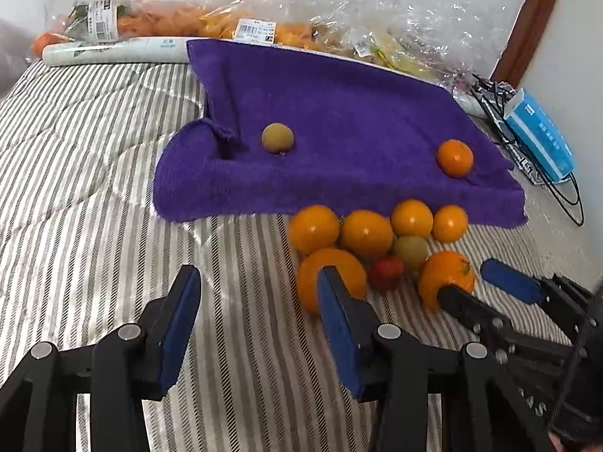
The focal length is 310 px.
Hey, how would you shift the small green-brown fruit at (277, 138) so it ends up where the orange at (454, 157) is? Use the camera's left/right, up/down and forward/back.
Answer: right by 187 mm, then down by 7 mm, then forward by 25 mm
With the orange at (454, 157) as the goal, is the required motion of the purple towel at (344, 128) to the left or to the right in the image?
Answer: right
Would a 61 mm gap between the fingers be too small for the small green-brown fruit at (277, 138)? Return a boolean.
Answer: false
